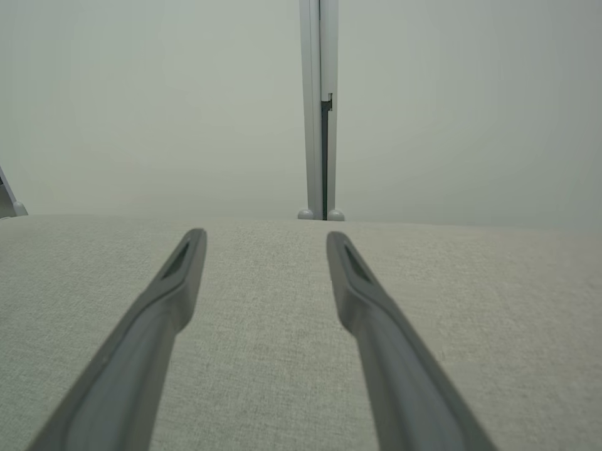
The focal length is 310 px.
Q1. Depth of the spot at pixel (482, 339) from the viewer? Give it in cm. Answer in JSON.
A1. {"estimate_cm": 24.0}

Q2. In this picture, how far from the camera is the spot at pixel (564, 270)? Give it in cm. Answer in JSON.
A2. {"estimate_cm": 31.7}

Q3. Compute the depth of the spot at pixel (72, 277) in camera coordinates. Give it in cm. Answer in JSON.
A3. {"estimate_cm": 31.7}

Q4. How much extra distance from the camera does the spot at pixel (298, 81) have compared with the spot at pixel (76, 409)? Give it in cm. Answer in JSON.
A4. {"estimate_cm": 55.1}

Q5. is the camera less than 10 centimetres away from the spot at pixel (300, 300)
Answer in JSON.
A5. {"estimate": false}

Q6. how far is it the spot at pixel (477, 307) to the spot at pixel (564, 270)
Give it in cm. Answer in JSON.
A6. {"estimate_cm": 12.1}

